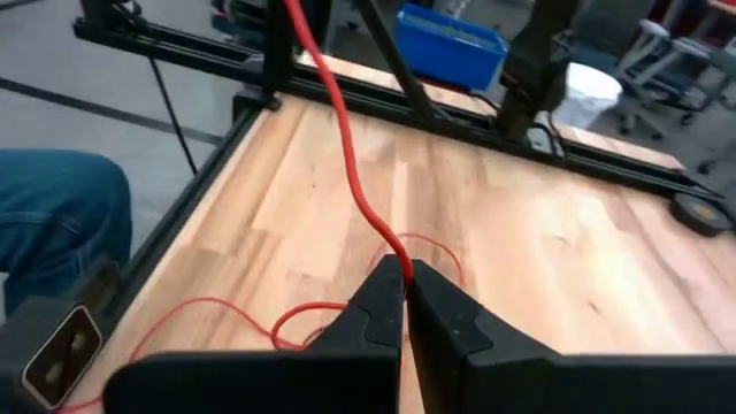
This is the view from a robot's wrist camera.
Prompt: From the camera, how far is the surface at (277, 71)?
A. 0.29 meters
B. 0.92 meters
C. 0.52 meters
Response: C

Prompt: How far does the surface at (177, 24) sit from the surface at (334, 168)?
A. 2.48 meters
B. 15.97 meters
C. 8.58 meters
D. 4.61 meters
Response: A

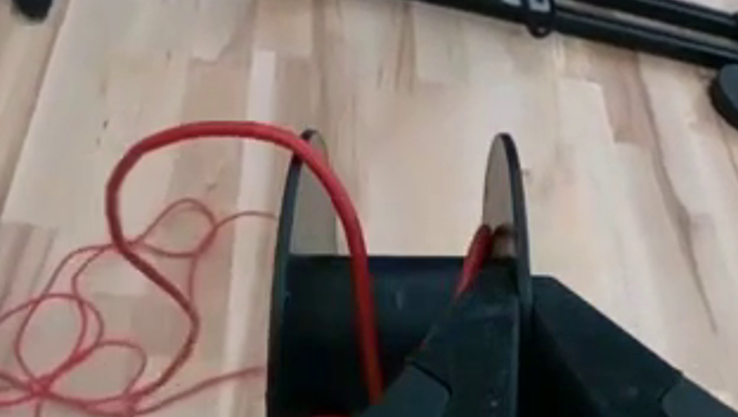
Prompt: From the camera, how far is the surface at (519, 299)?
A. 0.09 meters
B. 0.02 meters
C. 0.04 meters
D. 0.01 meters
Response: A

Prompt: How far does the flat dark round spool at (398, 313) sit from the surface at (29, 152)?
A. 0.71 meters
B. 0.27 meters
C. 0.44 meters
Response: C

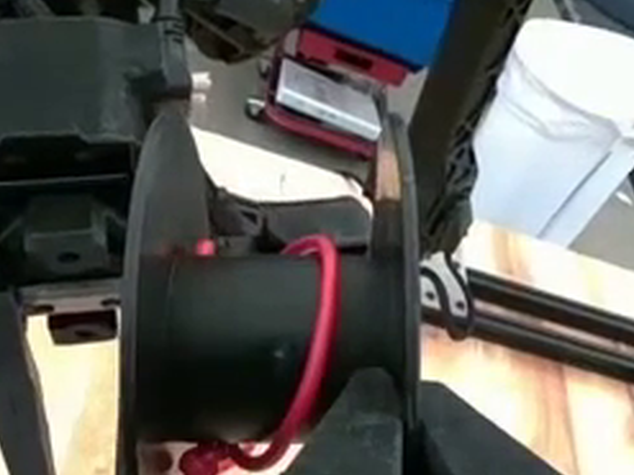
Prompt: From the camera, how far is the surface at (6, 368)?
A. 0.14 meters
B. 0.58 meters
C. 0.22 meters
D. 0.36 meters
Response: C

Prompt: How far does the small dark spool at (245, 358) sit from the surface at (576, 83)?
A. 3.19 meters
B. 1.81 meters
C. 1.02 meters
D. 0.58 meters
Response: B

